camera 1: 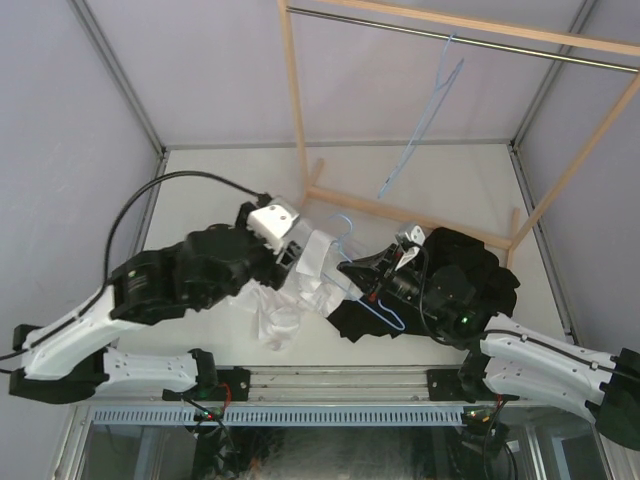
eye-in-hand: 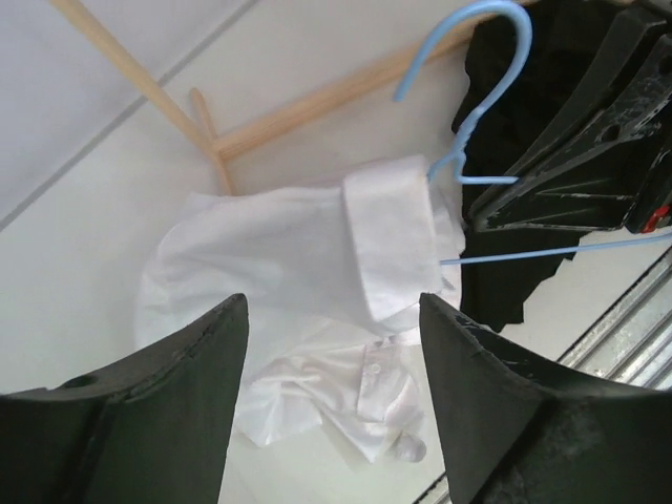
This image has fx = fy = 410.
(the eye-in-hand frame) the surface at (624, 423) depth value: 2 inches
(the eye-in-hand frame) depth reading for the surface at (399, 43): 24 inches
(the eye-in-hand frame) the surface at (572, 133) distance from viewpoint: 8 inches
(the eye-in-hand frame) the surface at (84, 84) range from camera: 25 inches
